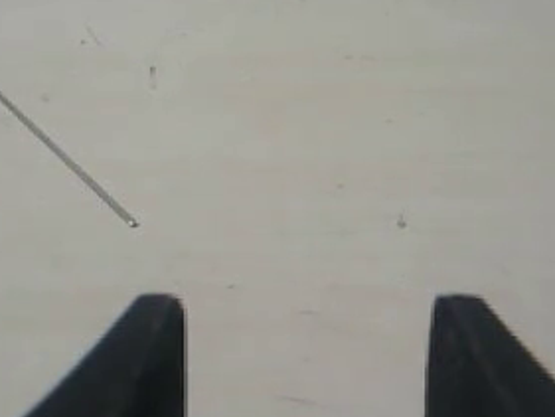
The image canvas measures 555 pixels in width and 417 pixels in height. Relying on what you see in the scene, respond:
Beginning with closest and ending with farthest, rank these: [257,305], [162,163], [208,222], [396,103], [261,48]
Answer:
[257,305] < [208,222] < [162,163] < [396,103] < [261,48]

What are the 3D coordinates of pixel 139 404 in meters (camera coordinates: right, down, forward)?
(-0.013, 0.018, 0.092)

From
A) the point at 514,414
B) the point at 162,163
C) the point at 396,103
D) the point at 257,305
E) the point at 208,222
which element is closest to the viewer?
the point at 514,414

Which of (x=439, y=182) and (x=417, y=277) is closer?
(x=417, y=277)

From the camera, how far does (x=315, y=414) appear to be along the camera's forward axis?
345 mm

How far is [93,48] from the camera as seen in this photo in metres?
0.55

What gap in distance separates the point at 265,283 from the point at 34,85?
7.75 inches

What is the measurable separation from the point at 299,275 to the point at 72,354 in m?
0.09

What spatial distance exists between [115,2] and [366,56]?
16.5 centimetres

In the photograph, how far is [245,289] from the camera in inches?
15.52

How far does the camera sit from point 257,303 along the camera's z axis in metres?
0.39

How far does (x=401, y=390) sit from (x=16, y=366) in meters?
0.14

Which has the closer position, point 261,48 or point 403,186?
point 403,186

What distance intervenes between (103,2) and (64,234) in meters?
0.22

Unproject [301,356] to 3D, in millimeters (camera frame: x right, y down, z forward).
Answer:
(9, 54, 366)

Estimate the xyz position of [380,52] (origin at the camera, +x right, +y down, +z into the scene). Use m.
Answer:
(0.058, -0.087, 0.539)

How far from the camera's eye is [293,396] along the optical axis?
0.35m

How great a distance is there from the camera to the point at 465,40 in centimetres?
54.7

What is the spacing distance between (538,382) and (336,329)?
0.28 metres

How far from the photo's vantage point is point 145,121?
0.49 m

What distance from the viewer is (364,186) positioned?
443 millimetres

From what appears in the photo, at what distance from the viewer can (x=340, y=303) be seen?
386 mm

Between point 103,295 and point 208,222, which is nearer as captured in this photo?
point 103,295
